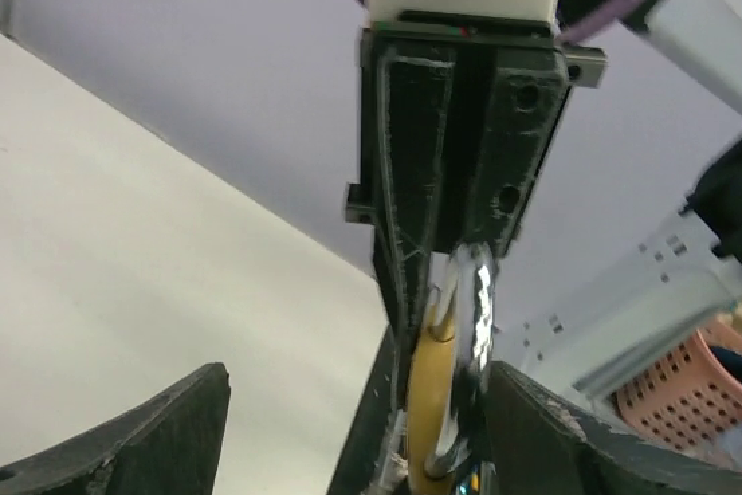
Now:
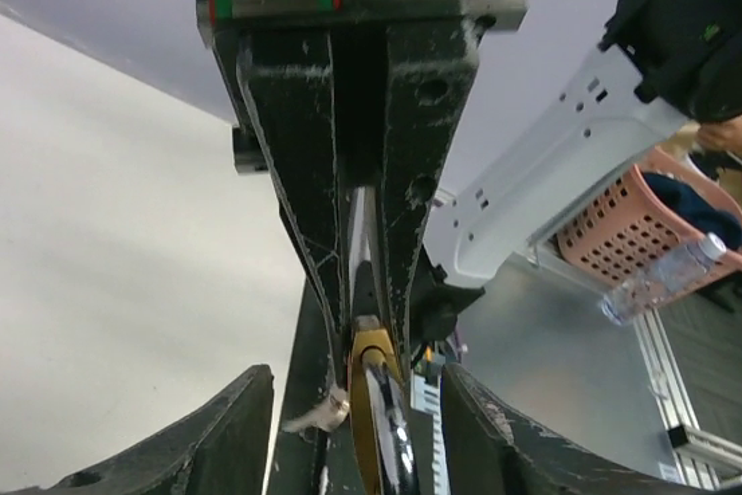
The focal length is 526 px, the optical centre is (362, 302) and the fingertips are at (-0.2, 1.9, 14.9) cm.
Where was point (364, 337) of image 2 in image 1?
[432, 350]
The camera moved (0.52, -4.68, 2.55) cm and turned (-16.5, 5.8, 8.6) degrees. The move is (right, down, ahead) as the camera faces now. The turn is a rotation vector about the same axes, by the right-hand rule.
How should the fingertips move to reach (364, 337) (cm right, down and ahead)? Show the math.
In image 1: (432, 350)
Lens distortion: small
With the camera's turn undone = (432, 350) rotated by (16.5, -5.8, -8.6) degrees = (374, 191)
Disparity in y = 191 - 337 = -146 px
Pixels from centre = 191 - 302 = -111 px
Depth = (focal length * move down - pixels from centre * move ahead) / disparity = (526 * (-4.68) - (-111) * 2.55) / (-146) = (-2461.68 - (-283.05)) / (-146) = -2178.63 / (-146) = 14.9 cm
Right of the camera = (x - centre x) * depth / focal length = (364 - 362) * 14.9 / 526 = 0.1 cm
Down from the camera = (y - centre y) * depth / focal length = (337 - 302) * 14.9 / 526 = 1.0 cm
Offset = (right, down, depth) - fingertips = (0.1, 1.0, 14.9) - (-0.2, 1.9, 14.9) = (0.3, -0.9, 0.0) cm
Would the fingertips close on that exact spot? maybe
